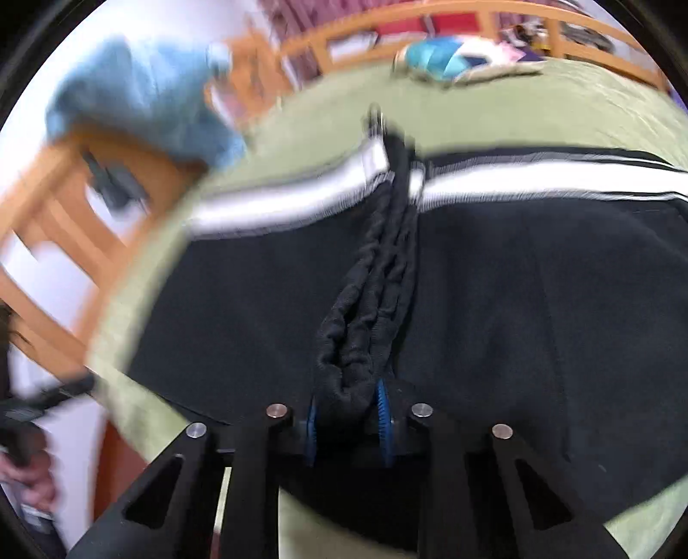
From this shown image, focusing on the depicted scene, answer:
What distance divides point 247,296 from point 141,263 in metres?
0.402

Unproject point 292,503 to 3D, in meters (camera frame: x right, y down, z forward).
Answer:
(-0.033, 0.122, 0.116)

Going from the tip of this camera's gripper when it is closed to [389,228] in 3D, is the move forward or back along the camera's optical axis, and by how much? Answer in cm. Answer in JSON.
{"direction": "forward", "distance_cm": 4.4}

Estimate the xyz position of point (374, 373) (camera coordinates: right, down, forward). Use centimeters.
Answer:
(1.2, 3.7, 11.9)

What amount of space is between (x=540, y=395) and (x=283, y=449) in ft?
0.382

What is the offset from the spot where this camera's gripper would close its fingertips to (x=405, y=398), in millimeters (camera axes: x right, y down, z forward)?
(19, 0, -43)

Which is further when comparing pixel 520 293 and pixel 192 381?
pixel 192 381

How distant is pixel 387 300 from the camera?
0.476ft

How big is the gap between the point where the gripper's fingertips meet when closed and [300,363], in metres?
0.039

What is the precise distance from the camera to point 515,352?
0.114 m

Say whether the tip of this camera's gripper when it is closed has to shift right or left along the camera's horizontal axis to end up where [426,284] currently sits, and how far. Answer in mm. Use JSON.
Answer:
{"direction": "right", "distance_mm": 46}

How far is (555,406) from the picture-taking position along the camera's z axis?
0.297 feet

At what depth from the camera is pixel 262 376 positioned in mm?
159

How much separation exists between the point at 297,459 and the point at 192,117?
2.288 feet

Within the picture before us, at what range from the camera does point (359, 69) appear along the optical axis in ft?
2.493

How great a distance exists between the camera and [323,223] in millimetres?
215

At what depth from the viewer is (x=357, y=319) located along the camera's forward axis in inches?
5.46

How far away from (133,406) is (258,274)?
0.704ft

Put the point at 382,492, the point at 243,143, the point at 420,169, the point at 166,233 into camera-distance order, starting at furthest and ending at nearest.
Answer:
the point at 243,143 → the point at 166,233 → the point at 420,169 → the point at 382,492

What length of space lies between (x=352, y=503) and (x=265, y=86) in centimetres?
129.3

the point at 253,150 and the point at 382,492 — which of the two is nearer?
the point at 382,492

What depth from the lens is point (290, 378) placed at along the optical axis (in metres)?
0.152

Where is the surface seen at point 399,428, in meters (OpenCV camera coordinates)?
(0.015, 0.040, 0.072)

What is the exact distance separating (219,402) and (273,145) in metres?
0.542

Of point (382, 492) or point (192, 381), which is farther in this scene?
point (192, 381)

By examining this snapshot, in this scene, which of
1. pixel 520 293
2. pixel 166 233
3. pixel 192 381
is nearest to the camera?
pixel 520 293

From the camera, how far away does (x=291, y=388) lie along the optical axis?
14.8 centimetres
